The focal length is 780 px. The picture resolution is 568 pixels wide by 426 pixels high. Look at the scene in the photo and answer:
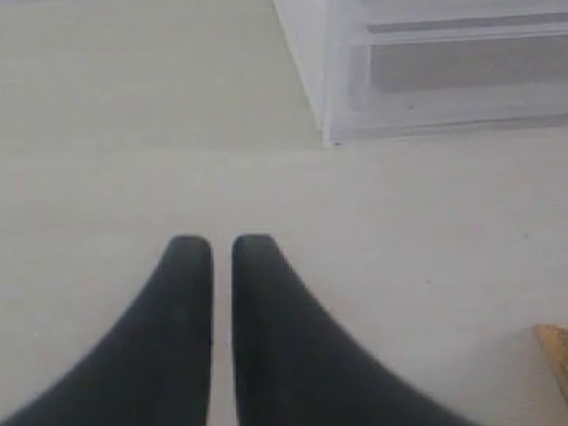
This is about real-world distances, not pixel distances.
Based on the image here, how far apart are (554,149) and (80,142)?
293 mm

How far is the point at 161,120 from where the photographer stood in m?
0.51

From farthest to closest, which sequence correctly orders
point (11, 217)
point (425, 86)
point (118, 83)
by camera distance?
point (118, 83) > point (425, 86) > point (11, 217)

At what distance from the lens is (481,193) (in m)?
0.46

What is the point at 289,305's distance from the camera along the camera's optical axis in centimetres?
9.4

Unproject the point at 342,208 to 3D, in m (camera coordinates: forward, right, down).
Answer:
(0.445, 0.032, -0.003)

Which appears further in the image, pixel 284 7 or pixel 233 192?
pixel 284 7

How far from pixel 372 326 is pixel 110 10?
39.4 centimetres

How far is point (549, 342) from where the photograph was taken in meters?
0.36

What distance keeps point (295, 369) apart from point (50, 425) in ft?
0.08

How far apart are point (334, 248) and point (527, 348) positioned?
0.336 ft

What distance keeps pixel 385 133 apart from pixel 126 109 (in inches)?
6.80

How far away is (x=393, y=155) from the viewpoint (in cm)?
48.5

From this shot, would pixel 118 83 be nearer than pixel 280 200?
No

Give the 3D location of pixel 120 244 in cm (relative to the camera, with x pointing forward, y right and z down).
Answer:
(41.7, -8.7, 1.7)

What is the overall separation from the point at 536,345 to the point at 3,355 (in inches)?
9.40

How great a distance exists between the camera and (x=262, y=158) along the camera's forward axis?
18.87 inches

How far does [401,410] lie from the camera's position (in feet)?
0.24

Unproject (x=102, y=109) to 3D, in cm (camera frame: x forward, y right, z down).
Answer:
(52.1, -12.3, -6.9)

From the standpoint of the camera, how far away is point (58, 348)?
14.24 inches

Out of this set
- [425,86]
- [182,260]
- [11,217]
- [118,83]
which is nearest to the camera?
[182,260]

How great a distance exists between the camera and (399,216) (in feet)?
1.45

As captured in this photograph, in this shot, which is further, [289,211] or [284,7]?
[284,7]
